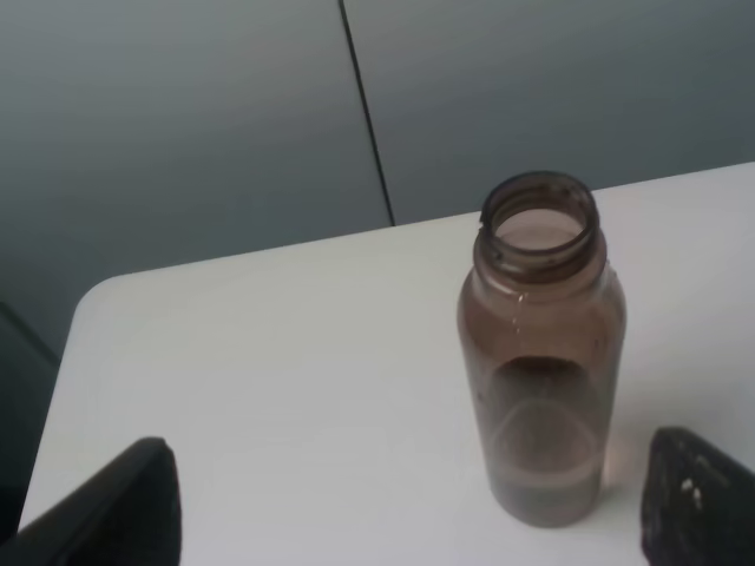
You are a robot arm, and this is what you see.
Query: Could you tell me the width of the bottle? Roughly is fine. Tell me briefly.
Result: Somewhere near 6 centimetres.
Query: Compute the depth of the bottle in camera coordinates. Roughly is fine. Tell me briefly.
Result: The camera is 27 centimetres from the bottle.
